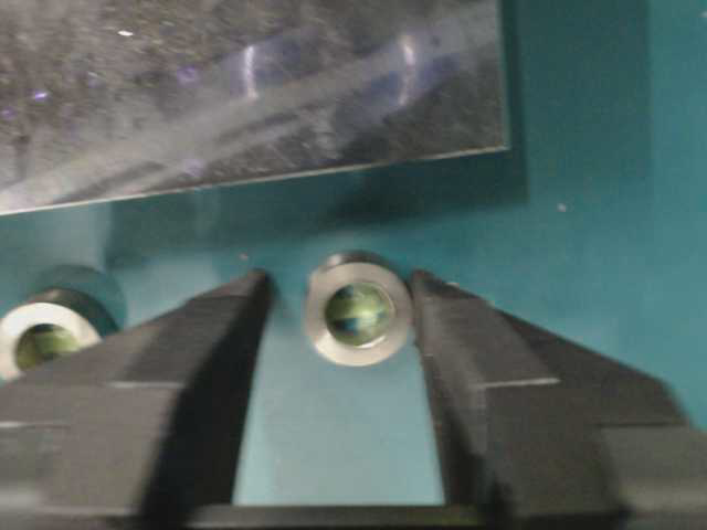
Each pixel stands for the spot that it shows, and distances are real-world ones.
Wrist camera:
point column 445, row 393 to point column 394, row 426 dist: 5.7 cm
depth gap point column 272, row 219 vs point column 51, row 108: 3.2 cm
farther object (point column 445, row 393 | point column 584, row 369): point column 445, row 393
